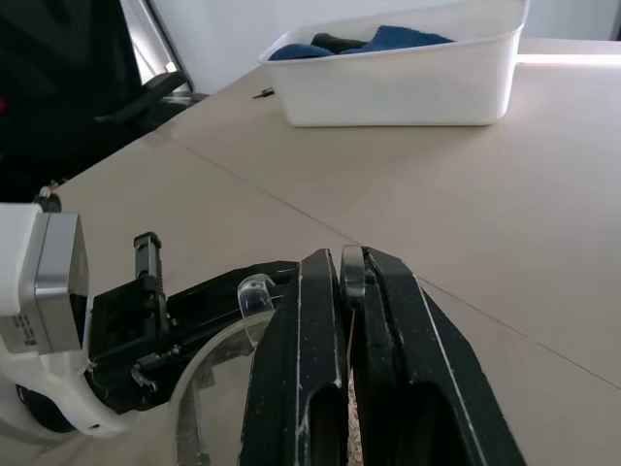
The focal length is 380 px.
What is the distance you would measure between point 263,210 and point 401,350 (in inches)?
12.31

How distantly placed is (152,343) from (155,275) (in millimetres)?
36

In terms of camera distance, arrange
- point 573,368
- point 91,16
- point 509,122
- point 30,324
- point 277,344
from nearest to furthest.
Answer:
1. point 277,344
2. point 30,324
3. point 573,368
4. point 509,122
5. point 91,16

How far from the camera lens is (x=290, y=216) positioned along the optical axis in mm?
347

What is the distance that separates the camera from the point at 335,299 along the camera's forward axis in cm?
7.0

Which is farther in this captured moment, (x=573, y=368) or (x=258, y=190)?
(x=258, y=190)

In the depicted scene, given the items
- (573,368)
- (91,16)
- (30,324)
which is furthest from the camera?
(91,16)

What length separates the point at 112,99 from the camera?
921 millimetres

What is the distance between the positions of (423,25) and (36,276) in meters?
0.424

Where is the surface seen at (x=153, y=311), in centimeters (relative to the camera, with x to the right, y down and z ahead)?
(-6.1, 3.2, 15.3)

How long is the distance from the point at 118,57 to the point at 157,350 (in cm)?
94.9

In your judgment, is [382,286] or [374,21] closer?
[382,286]

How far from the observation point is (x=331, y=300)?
6.8 cm

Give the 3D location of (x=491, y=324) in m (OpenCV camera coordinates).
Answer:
(0.106, 0.053, 0.218)

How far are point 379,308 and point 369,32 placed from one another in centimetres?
43.9

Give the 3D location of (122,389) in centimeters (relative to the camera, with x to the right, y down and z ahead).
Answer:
(-7.3, 6.3, 15.1)

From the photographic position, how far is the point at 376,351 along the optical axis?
2.40 inches

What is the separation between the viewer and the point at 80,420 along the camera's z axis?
0.150 m

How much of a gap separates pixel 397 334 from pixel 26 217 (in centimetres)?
12.2

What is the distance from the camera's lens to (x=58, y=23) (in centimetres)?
86.4

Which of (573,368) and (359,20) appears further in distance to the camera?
(359,20)

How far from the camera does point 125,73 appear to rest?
35.48 inches

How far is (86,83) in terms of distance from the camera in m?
0.918
